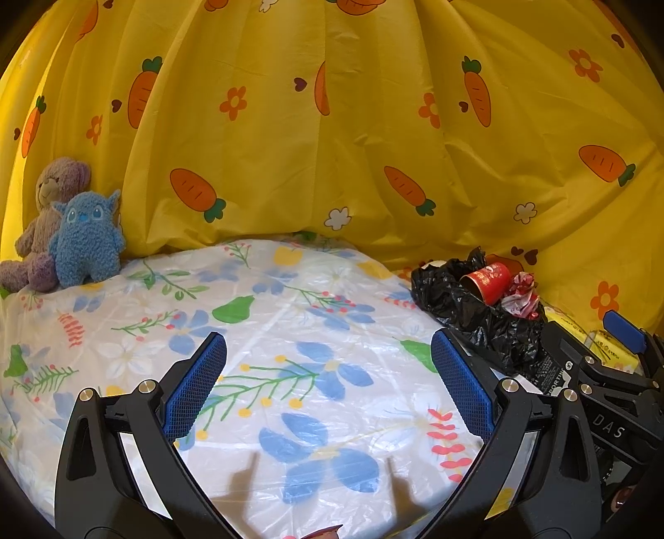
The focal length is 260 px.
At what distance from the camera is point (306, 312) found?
382mm

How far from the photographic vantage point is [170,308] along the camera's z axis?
1.116 ft

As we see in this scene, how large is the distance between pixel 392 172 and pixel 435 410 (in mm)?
565

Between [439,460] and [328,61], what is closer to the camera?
[439,460]

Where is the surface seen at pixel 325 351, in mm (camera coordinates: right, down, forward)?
(-4, 108, 301)

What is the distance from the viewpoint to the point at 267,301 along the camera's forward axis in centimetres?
40.1

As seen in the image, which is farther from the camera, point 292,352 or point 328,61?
point 328,61

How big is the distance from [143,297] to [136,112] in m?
0.418

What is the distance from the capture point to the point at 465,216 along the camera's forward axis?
1.936ft

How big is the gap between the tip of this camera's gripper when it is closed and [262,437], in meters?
0.136

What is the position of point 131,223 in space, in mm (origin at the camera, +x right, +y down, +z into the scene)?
(-419, -86, 413)

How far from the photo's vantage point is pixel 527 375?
263 mm

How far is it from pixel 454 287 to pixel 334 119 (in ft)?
1.533

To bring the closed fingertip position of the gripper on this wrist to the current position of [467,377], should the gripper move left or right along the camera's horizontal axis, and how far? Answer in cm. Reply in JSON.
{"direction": "right", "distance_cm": 4.9}

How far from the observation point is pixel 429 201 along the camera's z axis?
601 millimetres

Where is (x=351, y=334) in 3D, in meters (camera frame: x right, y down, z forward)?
(0.031, 0.097, 0.337)

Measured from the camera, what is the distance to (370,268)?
537 mm

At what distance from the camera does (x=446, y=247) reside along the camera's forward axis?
673 mm

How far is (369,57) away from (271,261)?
21.84 inches

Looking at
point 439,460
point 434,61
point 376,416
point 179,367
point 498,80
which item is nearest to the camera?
point 179,367

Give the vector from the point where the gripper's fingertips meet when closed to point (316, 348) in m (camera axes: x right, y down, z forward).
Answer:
(-0.015, 0.071, 0.176)

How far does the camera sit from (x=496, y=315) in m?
0.312

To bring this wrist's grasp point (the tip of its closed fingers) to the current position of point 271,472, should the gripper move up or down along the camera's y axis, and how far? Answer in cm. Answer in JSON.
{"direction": "down", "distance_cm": 12.8}

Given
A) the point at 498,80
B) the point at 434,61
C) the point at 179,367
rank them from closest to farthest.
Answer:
the point at 179,367 → the point at 498,80 → the point at 434,61

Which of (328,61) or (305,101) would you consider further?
(328,61)

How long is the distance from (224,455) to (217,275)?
1.211 ft

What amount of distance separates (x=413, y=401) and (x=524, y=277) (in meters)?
0.299
